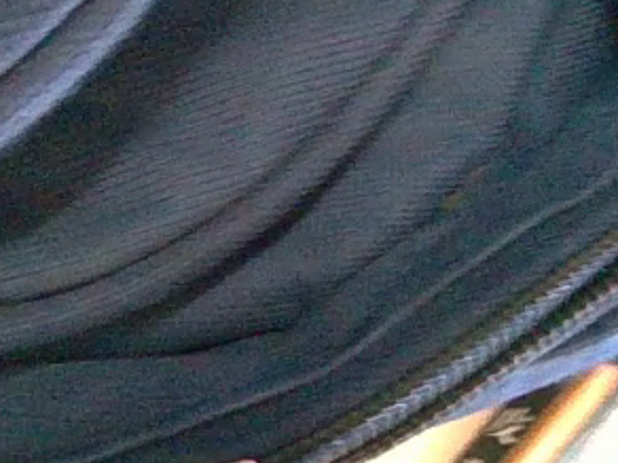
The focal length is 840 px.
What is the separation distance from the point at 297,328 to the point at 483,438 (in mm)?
71

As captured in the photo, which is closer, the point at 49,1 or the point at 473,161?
the point at 49,1

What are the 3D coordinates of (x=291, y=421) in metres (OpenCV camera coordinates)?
(-0.002, 0.023, 0.101)

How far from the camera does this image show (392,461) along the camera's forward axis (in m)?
0.165

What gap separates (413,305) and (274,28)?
0.142 ft

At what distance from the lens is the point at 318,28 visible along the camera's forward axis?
0.119m

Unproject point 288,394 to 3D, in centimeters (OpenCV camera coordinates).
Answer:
(-0.3, 2.0, 10.5)

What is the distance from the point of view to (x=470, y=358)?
0.349ft

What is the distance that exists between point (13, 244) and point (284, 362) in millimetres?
39

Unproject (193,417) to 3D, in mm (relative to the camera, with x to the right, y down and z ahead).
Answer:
(-14, 23, 102)

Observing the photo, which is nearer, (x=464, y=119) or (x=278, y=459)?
(x=278, y=459)

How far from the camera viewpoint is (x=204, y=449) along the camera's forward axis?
0.099 meters

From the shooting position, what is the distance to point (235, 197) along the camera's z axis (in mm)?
115

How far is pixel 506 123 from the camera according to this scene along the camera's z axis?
4.99 inches

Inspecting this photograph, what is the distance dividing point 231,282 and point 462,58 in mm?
48

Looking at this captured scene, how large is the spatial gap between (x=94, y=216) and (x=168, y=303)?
0.016 m

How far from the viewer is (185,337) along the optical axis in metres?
0.112

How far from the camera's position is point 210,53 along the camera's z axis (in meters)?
0.117

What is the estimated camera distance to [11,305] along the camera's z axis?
4.22 inches
